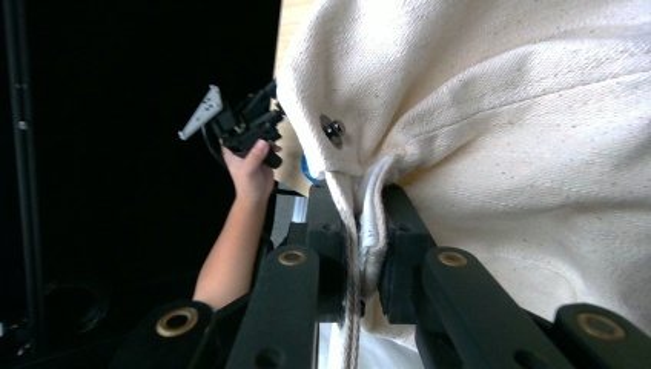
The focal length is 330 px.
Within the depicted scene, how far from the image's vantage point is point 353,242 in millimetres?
91

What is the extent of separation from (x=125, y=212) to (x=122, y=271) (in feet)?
0.758

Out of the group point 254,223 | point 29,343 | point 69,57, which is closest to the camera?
point 254,223

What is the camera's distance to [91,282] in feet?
3.773

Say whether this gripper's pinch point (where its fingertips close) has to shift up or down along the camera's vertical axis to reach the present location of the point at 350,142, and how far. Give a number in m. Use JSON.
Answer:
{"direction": "up", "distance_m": 0.022}

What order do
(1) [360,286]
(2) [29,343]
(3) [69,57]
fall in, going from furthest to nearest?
(2) [29,343] → (3) [69,57] → (1) [360,286]

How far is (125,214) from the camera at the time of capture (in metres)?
1.143

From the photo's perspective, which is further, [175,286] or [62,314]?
[175,286]

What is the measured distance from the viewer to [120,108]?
1030 millimetres

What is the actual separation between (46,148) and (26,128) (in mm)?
68

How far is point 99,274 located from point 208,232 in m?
0.388

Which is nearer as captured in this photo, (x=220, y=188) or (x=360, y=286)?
(x=360, y=286)

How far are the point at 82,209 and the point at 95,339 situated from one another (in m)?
0.521

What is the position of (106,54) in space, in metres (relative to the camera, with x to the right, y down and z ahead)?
(-0.639, -0.379, 0.970)

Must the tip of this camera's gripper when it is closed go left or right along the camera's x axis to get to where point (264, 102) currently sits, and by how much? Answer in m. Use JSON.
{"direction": "left", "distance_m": 0.102}

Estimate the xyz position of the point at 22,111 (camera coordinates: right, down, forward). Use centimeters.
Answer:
(-82.1, -19.7, 89.9)

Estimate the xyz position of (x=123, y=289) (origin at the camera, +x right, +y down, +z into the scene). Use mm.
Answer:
(-745, 391, 1227)

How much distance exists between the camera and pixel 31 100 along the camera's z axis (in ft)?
2.957

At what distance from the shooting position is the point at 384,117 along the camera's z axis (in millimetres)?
137

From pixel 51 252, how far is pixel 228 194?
0.584 metres

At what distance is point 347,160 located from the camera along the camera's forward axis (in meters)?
0.115

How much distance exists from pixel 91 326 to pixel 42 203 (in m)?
0.509

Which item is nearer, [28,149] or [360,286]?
[360,286]

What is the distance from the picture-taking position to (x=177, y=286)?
1358 mm

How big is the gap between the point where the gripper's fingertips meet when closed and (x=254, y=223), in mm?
453

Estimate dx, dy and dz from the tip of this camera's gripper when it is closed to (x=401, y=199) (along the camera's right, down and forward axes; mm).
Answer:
(16, -2, -5)

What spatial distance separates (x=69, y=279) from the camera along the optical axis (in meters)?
1.104
